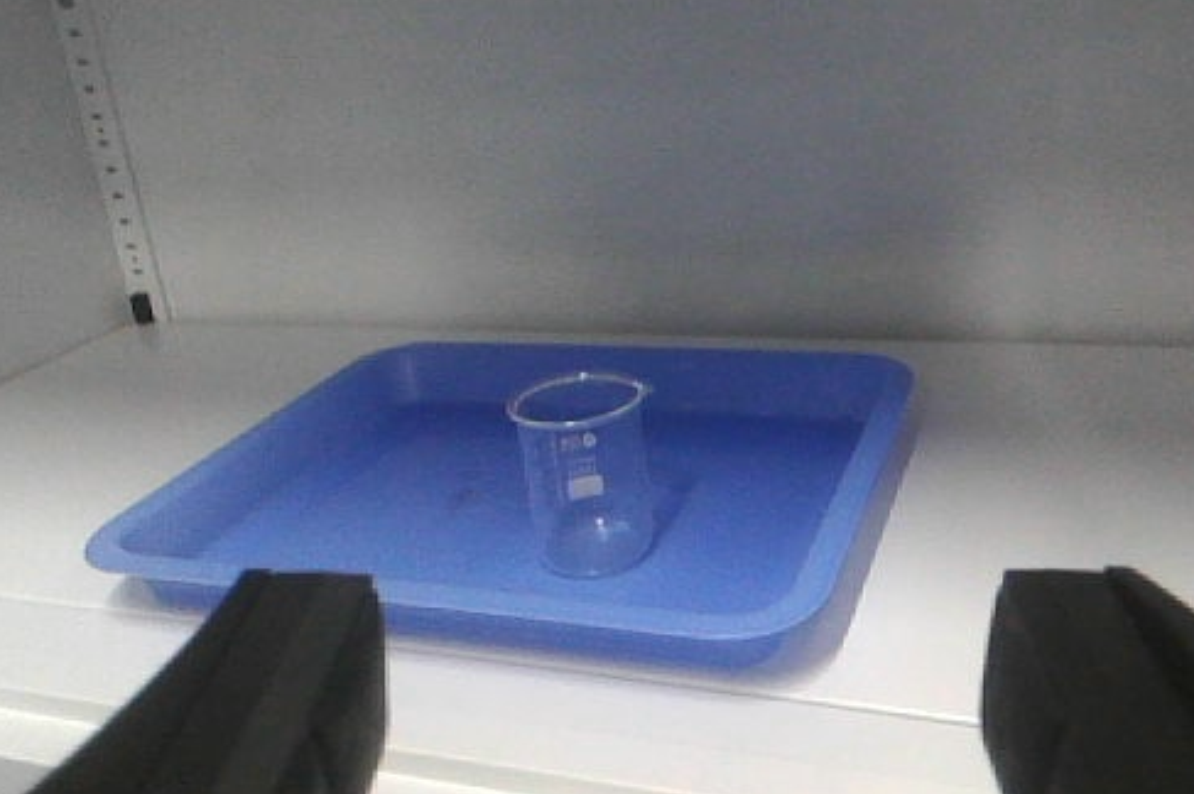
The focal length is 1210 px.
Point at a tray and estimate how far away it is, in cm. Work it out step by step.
Position in the image: (383, 476)
Edges: (168, 484), (876, 513)
Apparent size = sqrt((876 - 168)**2 + (513 - 484)**2) = 709 px
Real size ~ 33.6 cm
Depth = focal length * real size / apparent size = 1210 * 33.6 / 709 = 57.3 cm
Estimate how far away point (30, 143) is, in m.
0.874
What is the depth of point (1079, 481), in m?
0.567
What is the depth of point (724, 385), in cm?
67.2
